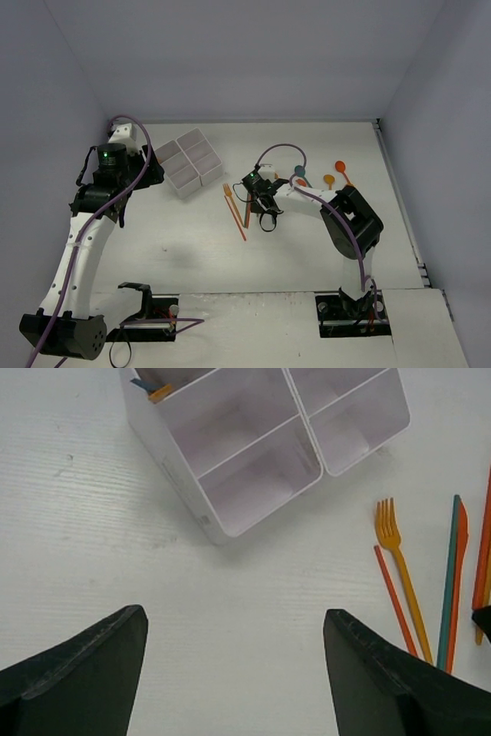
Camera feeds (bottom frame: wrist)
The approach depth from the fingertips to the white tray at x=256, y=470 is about 24.3 centimeters.
